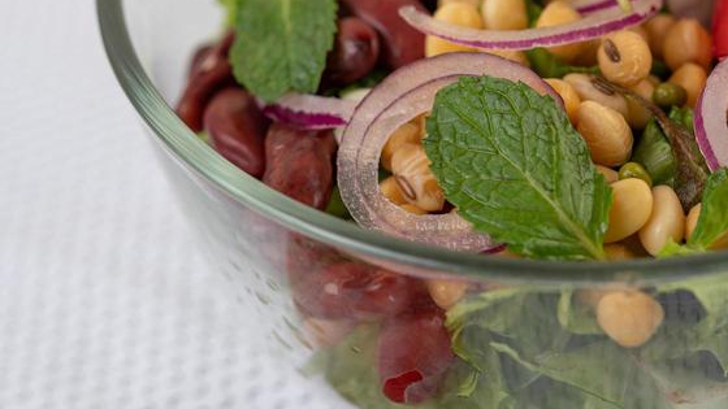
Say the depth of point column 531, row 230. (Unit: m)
0.375 m
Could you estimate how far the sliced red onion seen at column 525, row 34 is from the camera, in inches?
16.2 in
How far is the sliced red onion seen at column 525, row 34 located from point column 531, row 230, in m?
0.051 m
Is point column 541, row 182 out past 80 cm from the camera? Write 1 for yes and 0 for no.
0
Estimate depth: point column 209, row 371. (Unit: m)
0.460 m
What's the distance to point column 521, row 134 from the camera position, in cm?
38.6 cm
